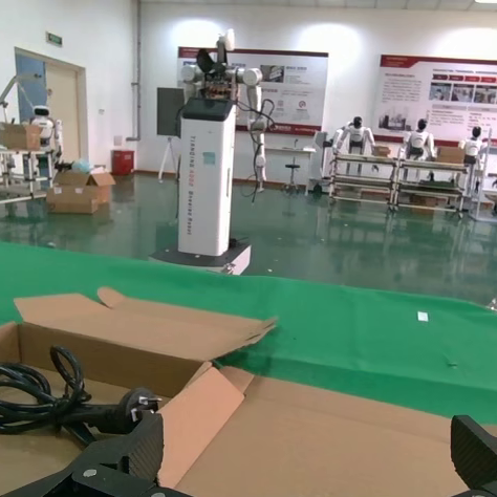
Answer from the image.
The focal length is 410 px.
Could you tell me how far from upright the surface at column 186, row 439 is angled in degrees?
35
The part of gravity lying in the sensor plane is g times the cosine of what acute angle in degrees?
17
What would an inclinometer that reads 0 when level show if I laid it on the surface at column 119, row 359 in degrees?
81
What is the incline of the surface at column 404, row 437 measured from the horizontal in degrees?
6
